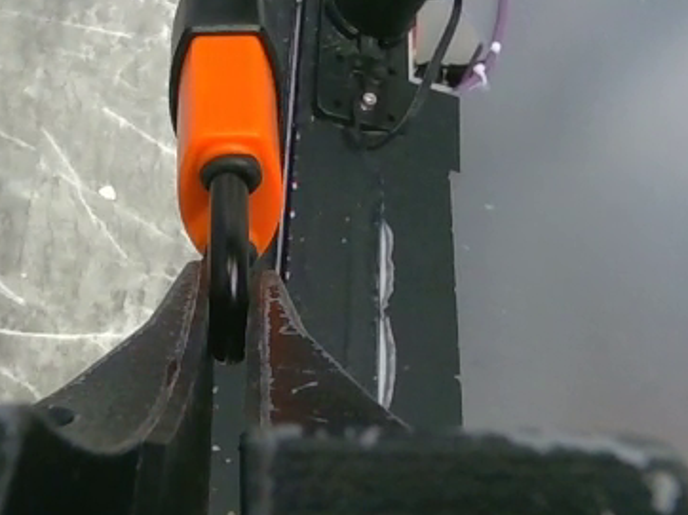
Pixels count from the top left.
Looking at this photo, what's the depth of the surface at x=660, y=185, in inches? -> 24.1 inches
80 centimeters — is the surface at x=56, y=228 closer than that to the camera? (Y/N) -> Y
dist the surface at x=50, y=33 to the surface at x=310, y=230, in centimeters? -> 20.8 centimeters
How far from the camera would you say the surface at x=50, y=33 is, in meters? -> 0.447 meters
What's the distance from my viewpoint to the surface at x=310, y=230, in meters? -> 0.468 meters
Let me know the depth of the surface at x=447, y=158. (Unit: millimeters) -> 532 millimeters
